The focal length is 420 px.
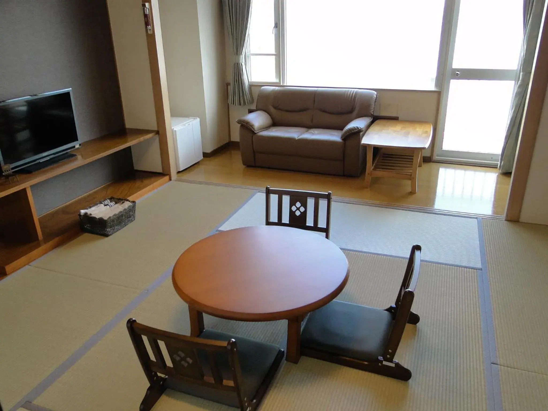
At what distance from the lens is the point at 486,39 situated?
14.7ft

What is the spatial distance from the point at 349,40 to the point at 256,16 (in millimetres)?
1197

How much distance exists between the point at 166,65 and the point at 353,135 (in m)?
2.49

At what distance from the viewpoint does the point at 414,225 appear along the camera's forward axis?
11.5 feet

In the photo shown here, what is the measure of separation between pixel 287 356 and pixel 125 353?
85 centimetres

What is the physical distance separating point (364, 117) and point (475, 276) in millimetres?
2480

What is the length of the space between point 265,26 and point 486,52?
2.56 metres

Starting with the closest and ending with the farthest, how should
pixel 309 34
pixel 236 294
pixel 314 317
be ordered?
pixel 236 294 < pixel 314 317 < pixel 309 34

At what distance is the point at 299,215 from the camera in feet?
8.80

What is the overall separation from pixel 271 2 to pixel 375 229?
3.25 m

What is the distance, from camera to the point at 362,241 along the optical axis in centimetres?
326

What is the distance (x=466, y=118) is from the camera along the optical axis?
4.85m

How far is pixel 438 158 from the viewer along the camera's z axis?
5.06 metres

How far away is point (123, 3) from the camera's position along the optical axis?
4.11 meters

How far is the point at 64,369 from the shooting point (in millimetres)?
2115

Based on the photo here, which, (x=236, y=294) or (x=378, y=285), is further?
(x=378, y=285)

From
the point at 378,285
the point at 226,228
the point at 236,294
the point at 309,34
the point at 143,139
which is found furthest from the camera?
the point at 309,34

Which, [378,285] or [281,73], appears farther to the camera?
[281,73]

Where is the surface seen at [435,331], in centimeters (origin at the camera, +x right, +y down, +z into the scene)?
(88, 69, 229)

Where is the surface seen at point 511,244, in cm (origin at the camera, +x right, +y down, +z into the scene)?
(179, 29, 317)

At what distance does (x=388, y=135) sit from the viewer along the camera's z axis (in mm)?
4289

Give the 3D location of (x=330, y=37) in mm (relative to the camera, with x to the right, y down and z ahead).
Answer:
(679, -2021, 5062)
